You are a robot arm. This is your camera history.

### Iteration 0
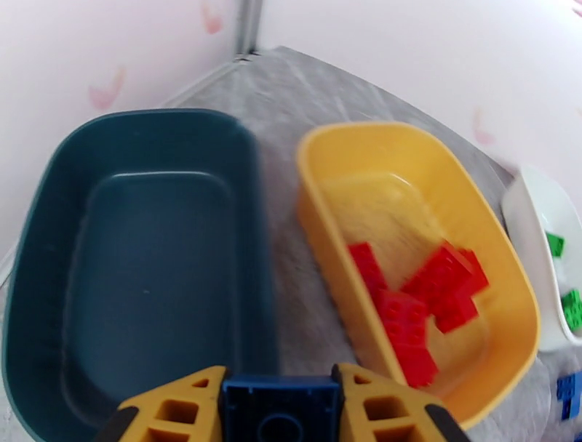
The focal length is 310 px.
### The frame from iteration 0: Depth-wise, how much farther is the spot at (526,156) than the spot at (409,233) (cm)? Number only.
7.7


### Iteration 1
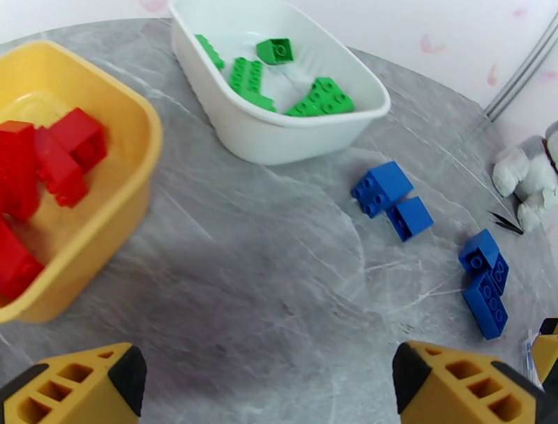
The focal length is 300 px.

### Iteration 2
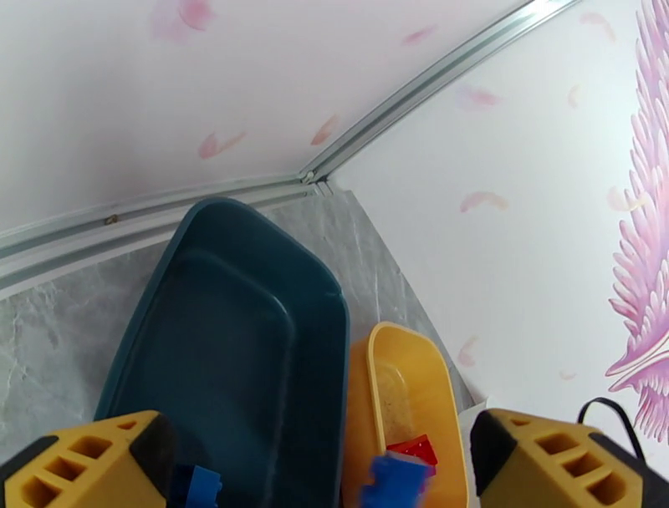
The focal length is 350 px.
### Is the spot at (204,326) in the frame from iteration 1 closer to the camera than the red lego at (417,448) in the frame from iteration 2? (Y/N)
Y.

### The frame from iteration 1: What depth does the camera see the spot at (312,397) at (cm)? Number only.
16.1

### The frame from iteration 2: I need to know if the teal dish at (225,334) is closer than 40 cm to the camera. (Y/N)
Y.

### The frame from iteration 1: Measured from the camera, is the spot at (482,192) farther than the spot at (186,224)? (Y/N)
Y.

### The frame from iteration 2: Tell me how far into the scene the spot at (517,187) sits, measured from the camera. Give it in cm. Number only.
46.6

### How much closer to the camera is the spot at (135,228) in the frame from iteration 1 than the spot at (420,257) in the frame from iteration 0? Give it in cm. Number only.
8.2

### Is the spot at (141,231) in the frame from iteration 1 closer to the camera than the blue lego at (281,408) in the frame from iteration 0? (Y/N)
N.

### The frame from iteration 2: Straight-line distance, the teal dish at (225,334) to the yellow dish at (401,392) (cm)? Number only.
25.1

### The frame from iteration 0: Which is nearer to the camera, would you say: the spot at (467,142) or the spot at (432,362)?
spot at (432,362)

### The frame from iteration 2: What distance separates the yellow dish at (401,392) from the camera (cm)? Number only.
41.7

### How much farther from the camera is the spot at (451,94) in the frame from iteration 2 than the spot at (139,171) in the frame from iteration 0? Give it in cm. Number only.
22.7

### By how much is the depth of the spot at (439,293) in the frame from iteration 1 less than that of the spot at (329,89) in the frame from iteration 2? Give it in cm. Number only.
14.6

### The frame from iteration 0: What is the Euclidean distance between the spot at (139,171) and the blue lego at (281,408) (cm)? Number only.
23.9

